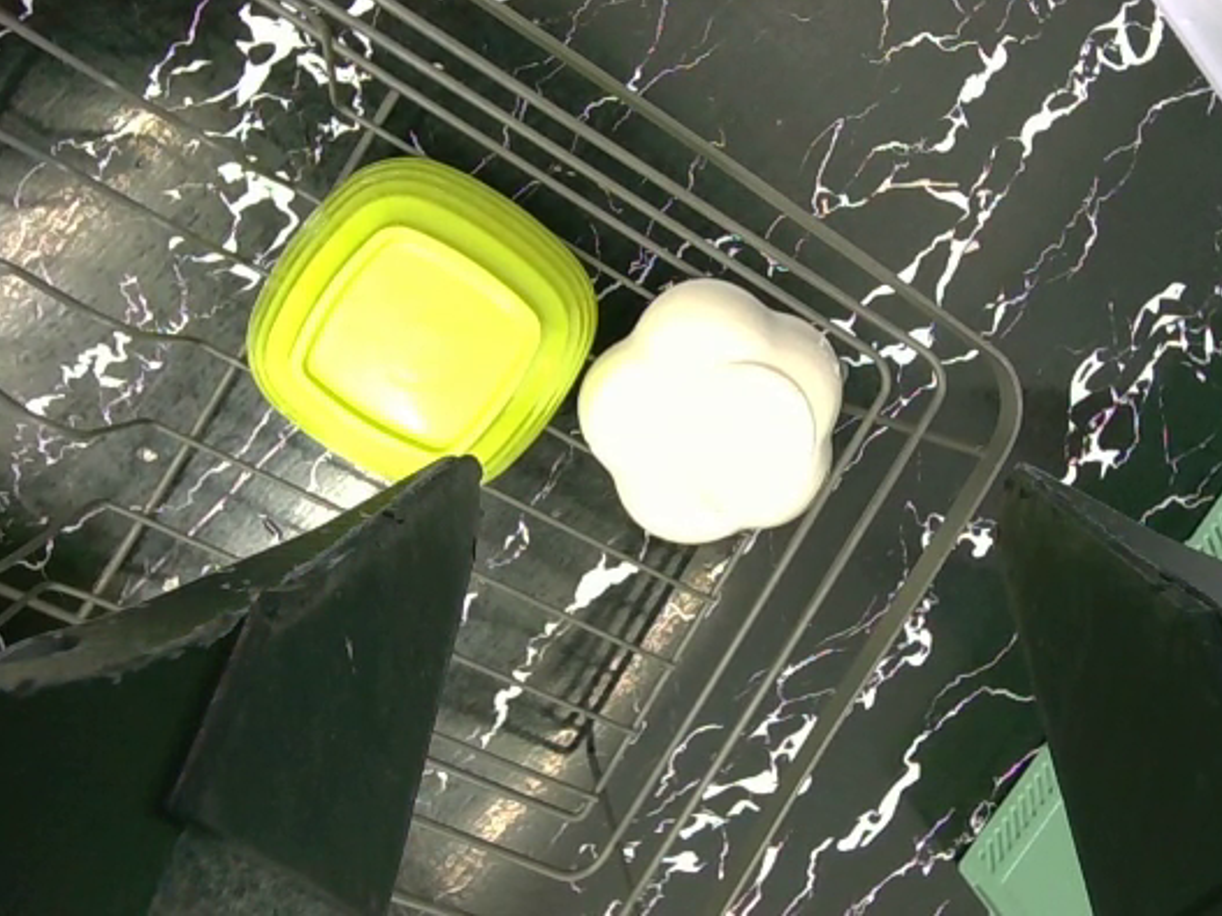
Query: On screen, relative to the lime green bowl near (x=420, y=330), is the rack near (x=571, y=117) up or down?
Result: up
Query: Given a 0.21 m finger opening, is the lime green bowl near (x=420, y=330) too wide?
Result: No
